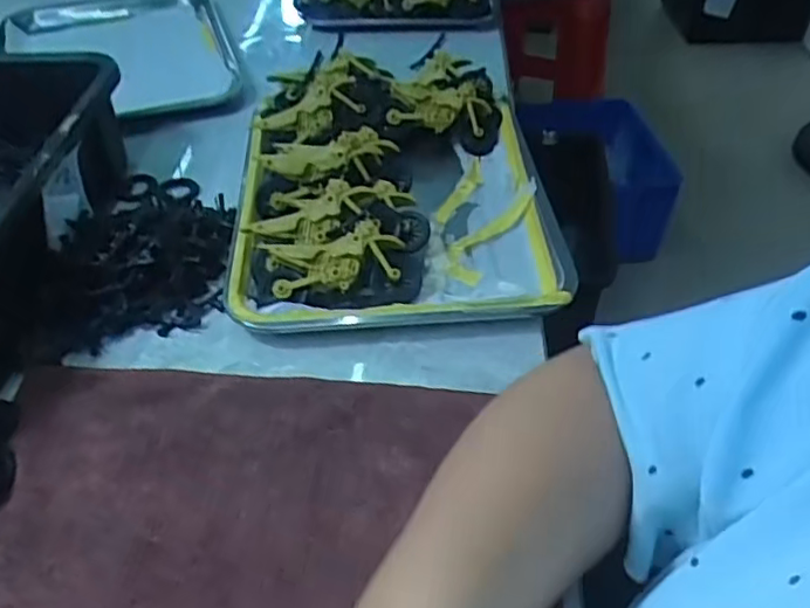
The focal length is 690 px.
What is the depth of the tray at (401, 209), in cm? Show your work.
Opposite edges: (227, 279), (577, 279)
True size: about 29.9 cm
Size in the image = 577 - 227 = 350 px
Depth = focal length * true size / size in the image = 690 * 29.9 / 350 = 58.9 cm
